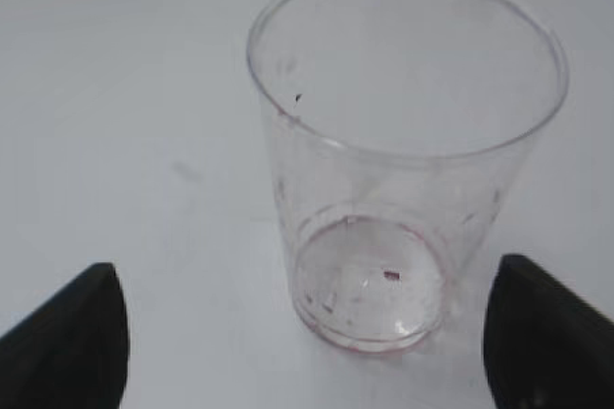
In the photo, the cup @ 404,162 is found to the right of the gripper.
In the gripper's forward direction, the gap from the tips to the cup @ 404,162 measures 0.8 inches.
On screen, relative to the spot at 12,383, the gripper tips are higher.
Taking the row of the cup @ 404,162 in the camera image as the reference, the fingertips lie below it.
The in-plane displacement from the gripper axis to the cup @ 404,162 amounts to 0.7 inches to the right and 0.9 inches up.
